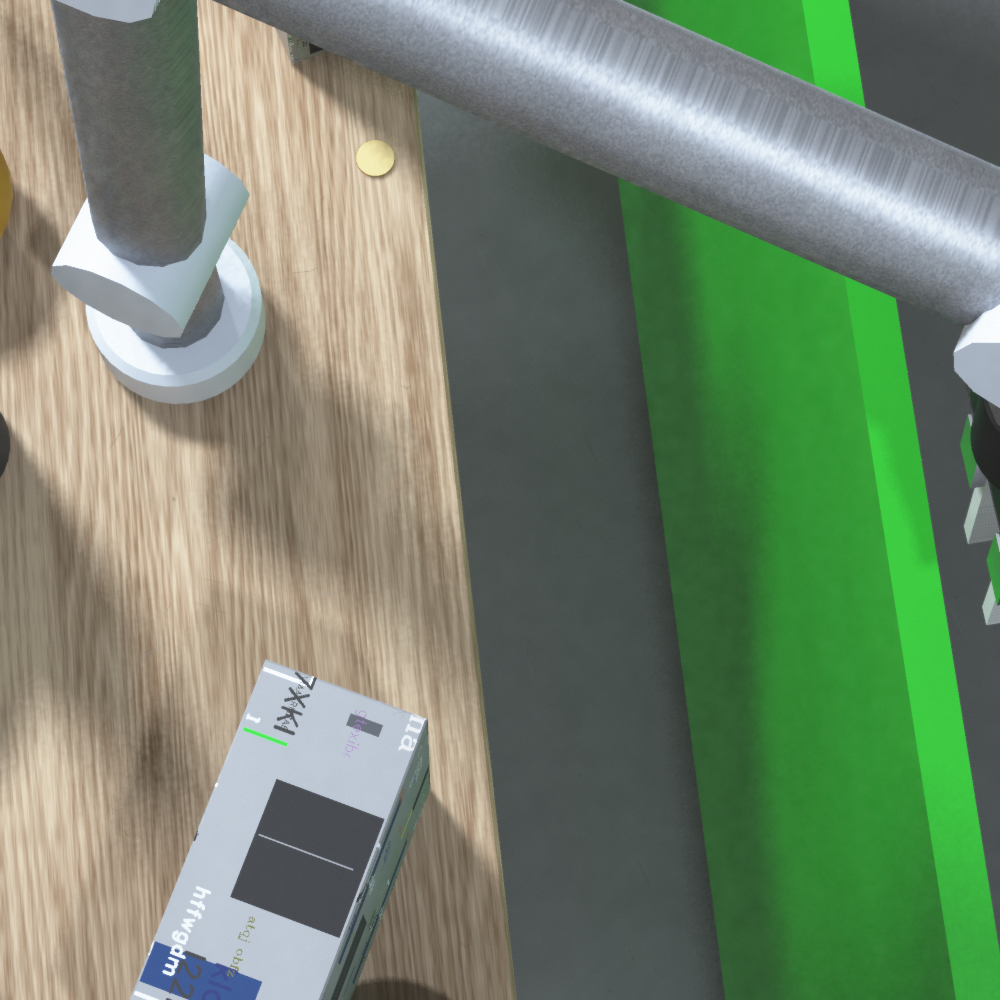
Q1. Which object, point (798, 179) or the coin at (375, 158), has more distance to the camera?
A1. The coin at (375, 158) is further away.

Q2. Is point (250, 253) at less than 70 cm from the camera? (yes/no)
A2. no

Q3. what depth is point (334, 598) at
Use centimeters.
A3. Close to 107.7 cm.

Q4. How far is point (827, 275) from where the picture was taken in centimeters?
A4. Depth: 104.9 cm.

Q5. From the camera, how far is point (55, 124) in centimeters?
A5. About 113.0 cm.

